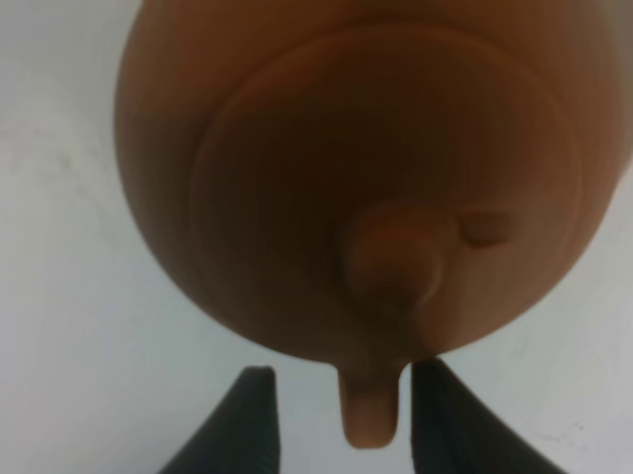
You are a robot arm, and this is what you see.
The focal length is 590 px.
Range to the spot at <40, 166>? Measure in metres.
approximately 0.161 metres
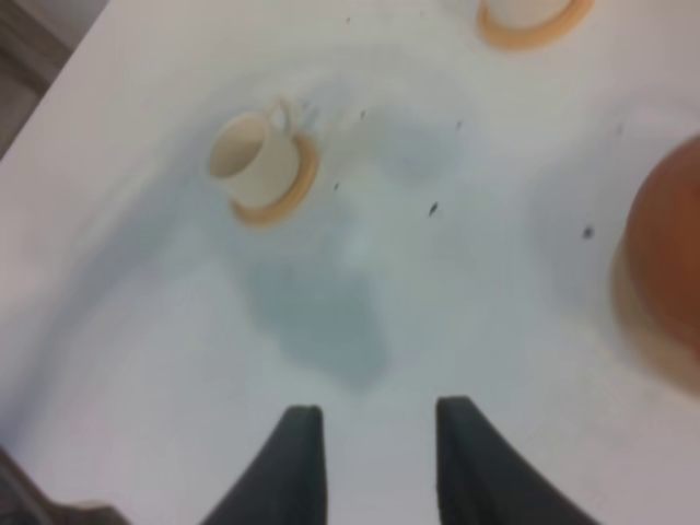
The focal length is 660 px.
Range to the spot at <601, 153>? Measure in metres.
approximately 0.344 metres
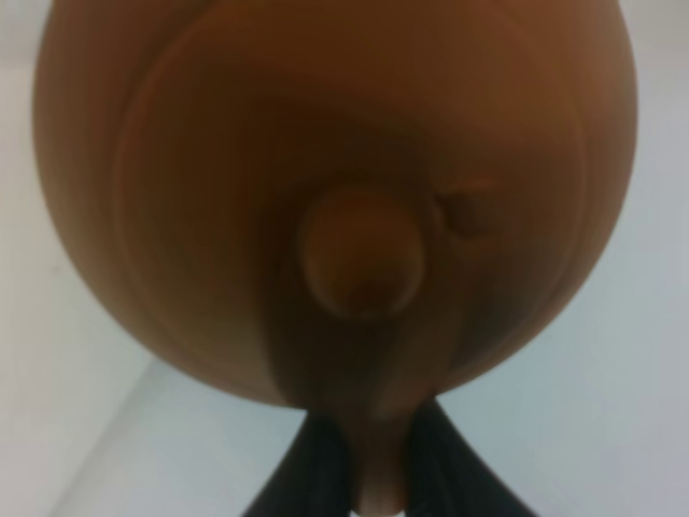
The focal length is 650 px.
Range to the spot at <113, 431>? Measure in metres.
approximately 0.455 metres
